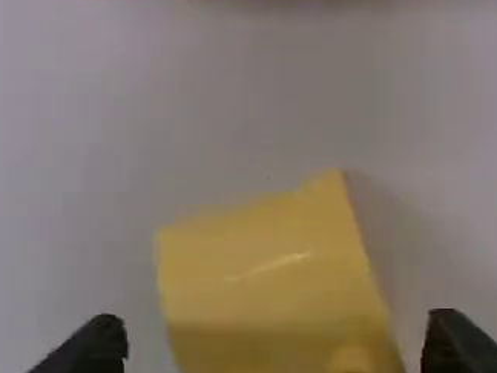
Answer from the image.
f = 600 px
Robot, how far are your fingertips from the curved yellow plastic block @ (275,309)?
1.6 centimetres in a straight line.

